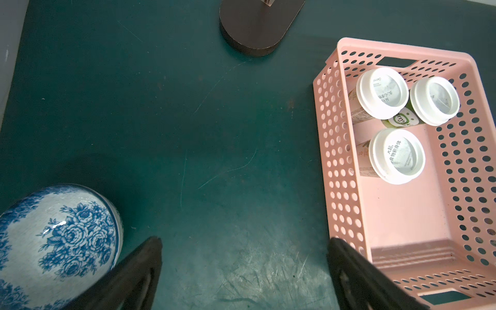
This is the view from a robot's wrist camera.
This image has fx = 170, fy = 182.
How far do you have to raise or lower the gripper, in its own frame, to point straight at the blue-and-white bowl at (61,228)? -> Down 8.3 cm
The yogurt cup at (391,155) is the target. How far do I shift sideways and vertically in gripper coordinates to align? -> Right 20.1 cm, then down 2.6 cm
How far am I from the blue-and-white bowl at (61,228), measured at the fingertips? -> Roughly 24.7 cm
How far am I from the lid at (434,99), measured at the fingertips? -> Roughly 35.2 cm
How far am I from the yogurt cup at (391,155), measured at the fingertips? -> Roughly 25.0 cm
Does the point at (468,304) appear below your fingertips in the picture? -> Yes
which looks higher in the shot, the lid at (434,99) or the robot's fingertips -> The lid at (434,99)
